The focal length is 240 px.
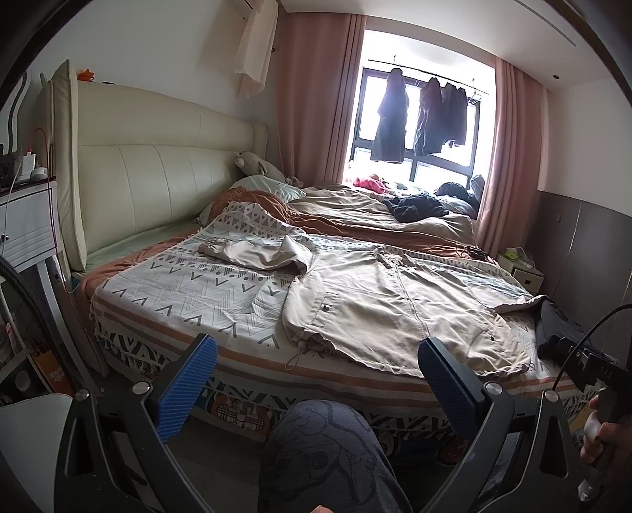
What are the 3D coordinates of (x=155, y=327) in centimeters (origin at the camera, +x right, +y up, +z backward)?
(-29.8, -11.3, -37.7)

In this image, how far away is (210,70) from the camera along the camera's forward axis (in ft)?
3.397

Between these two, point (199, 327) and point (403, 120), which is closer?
point (199, 327)

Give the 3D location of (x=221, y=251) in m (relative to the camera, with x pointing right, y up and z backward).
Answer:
(-0.274, 0.046, -0.685)

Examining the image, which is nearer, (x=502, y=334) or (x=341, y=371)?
(x=341, y=371)

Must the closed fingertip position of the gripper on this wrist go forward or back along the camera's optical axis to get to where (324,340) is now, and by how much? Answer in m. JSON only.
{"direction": "forward", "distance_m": 0.257}

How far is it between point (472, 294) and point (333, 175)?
1.428m

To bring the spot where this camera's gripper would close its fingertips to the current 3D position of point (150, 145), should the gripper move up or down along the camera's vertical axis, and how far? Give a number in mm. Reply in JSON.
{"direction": "up", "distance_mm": 551}

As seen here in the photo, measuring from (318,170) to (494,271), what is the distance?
1446 millimetres

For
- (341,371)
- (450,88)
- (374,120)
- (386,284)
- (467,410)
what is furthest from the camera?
(374,120)

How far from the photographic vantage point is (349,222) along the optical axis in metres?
1.279

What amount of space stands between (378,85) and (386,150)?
40.12 inches

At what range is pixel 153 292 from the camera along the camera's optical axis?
0.447 meters

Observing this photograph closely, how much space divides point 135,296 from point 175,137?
86.8 cm

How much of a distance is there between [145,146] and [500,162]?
7.590ft

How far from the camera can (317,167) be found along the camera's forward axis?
1.828m

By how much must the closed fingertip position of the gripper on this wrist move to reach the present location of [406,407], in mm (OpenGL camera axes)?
(144, -184, -188)

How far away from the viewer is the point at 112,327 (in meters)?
0.398

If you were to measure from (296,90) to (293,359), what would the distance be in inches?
79.95

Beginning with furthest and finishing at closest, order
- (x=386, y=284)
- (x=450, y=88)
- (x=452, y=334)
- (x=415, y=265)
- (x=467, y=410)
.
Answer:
(x=450, y=88)
(x=415, y=265)
(x=386, y=284)
(x=452, y=334)
(x=467, y=410)

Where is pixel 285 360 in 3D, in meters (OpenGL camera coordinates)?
(-0.046, -0.151, -0.373)

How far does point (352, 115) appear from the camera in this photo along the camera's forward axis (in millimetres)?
1660

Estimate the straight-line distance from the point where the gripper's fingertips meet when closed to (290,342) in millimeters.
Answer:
296

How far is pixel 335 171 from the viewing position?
1817 millimetres

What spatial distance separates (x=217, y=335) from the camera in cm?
39.0

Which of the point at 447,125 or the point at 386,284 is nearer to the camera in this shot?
the point at 386,284

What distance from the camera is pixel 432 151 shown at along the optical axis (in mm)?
1896
